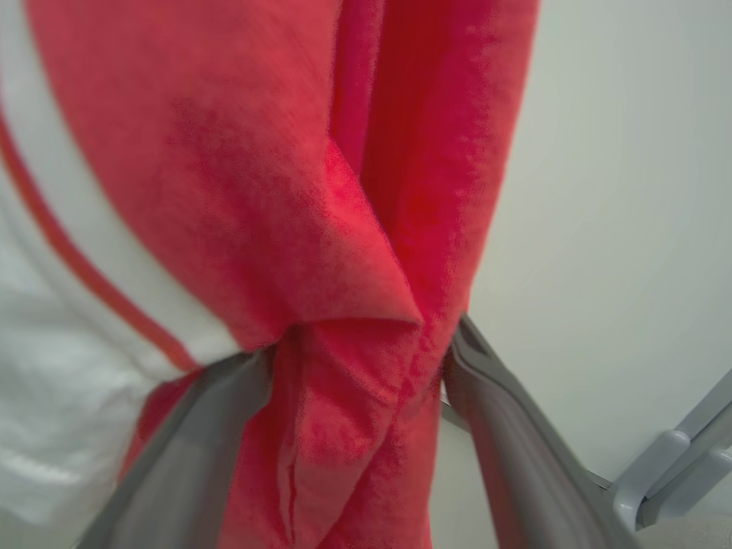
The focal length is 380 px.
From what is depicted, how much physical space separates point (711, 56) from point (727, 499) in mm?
654

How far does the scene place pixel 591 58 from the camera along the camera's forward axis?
49.4 cm

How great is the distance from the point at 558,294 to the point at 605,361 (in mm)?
134

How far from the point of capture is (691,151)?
0.48m

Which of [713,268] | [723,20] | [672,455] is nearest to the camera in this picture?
[723,20]

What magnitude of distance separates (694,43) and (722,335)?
0.38 m

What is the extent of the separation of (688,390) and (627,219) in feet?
0.93

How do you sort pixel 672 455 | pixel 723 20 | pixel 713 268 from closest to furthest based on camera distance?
pixel 723 20 → pixel 713 268 → pixel 672 455

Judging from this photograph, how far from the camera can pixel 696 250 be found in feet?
1.68

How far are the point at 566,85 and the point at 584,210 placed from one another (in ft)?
0.56

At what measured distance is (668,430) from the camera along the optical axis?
1.956 feet

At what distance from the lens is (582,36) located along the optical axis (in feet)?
1.60

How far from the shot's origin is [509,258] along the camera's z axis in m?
0.63

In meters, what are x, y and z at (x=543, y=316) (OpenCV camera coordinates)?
(0.297, 0.071, 0.636)

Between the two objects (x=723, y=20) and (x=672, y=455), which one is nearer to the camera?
(x=723, y=20)

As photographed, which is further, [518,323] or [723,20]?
[518,323]

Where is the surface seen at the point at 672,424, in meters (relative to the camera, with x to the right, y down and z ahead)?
(0.492, 0.240, 0.590)

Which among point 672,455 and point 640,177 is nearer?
point 640,177

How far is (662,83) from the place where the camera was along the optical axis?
47.0 centimetres

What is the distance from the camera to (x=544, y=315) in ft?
2.08

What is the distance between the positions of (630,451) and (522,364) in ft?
0.76

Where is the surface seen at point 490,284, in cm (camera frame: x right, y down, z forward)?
(21.7, 1.6, 66.1)

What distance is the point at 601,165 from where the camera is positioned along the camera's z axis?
533 mm
